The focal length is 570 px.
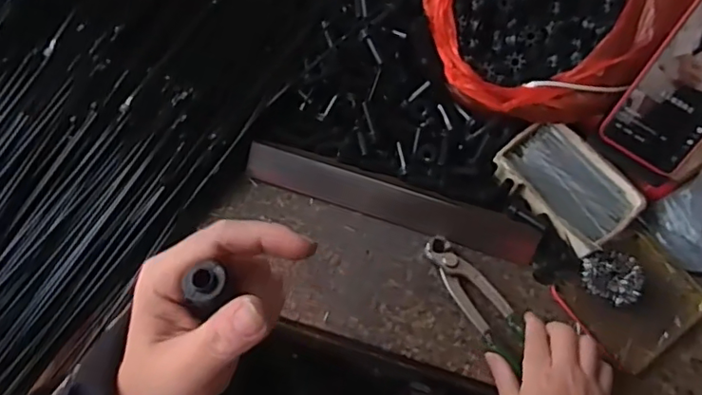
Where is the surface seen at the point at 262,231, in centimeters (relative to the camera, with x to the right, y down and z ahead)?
(-4.0, 1.5, 25.3)

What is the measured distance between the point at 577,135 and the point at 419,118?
15.9 centimetres

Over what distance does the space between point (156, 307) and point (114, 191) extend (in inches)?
11.61

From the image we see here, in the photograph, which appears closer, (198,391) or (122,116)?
(198,391)

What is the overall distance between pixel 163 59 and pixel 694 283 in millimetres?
553

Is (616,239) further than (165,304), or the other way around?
(616,239)

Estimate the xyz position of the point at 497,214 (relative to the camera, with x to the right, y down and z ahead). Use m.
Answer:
(0.139, 0.016, 0.537)

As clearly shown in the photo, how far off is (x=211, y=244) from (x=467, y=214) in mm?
337

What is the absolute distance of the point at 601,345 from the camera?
50.3 cm

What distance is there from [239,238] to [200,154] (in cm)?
30.0

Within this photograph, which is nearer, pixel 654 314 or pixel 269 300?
pixel 269 300

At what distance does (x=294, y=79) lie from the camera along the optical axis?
0.567m

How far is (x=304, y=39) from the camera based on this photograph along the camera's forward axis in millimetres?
578

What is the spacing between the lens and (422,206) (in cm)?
54.5

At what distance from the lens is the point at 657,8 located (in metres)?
0.502

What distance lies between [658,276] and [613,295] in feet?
0.204

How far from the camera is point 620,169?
0.551m

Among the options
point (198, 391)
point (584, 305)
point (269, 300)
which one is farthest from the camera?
point (584, 305)

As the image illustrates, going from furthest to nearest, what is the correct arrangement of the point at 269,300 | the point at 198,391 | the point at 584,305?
the point at 584,305 → the point at 269,300 → the point at 198,391

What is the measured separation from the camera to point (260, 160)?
1.815 feet

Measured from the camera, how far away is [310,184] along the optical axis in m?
0.553

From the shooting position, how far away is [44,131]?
0.512 meters

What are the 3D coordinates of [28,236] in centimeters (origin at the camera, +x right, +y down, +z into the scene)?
(-27.8, 3.4, 48.8)
